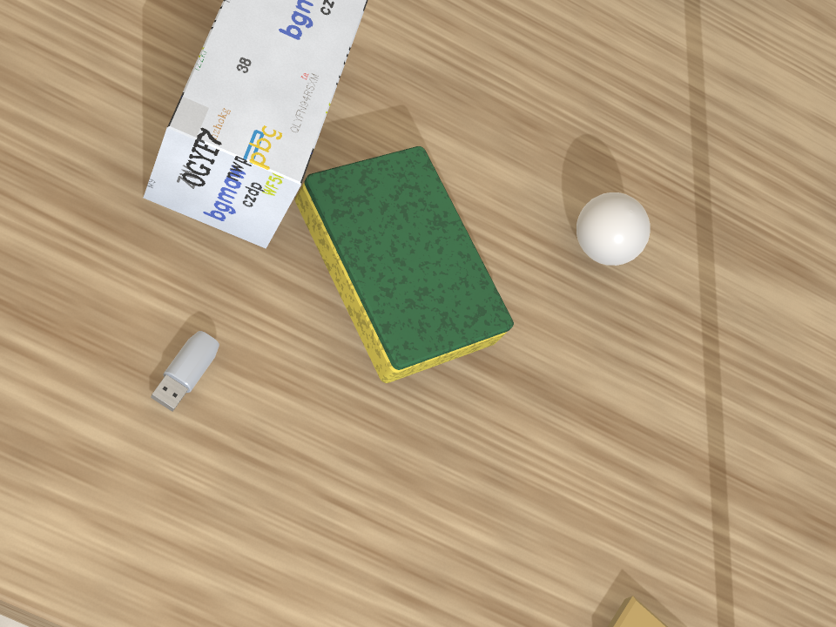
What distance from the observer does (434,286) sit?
62.0 cm

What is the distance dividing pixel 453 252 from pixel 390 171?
0.172 feet

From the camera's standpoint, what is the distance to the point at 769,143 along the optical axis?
78.1 cm

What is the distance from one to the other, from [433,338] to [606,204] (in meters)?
0.131

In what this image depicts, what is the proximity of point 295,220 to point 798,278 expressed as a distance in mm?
308

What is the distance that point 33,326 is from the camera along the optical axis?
56.5cm

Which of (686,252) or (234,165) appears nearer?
(234,165)

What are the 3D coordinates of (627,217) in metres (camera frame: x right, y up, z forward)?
(0.111, 0.051, 0.663)

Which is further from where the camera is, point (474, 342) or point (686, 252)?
point (686, 252)

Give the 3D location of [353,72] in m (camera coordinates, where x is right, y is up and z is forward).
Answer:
(-0.035, 0.133, 0.689)

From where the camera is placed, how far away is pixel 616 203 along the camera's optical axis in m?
0.667

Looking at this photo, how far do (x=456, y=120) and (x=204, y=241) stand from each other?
17.0 cm

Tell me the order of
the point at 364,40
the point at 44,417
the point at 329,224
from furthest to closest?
the point at 364,40 → the point at 329,224 → the point at 44,417

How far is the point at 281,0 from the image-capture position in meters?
0.607

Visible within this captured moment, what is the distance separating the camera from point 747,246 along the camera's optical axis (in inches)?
29.10

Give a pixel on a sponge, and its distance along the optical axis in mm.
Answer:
(402,262), 619 mm

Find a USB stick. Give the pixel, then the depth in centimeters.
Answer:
[185, 369], 57.1 centimeters

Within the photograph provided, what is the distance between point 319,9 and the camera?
2.010 feet

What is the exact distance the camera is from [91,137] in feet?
2.016
